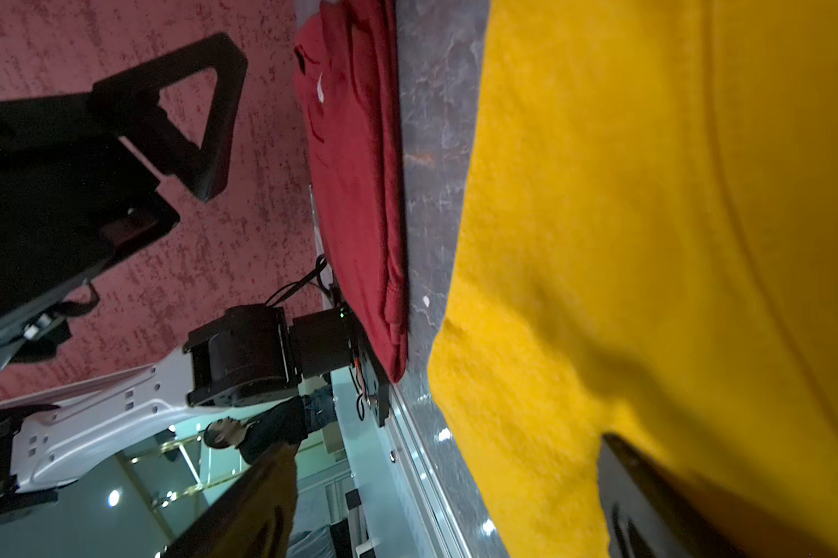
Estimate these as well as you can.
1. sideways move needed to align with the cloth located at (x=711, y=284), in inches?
right 1.9
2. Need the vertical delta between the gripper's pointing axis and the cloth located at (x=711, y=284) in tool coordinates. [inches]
up 2.1
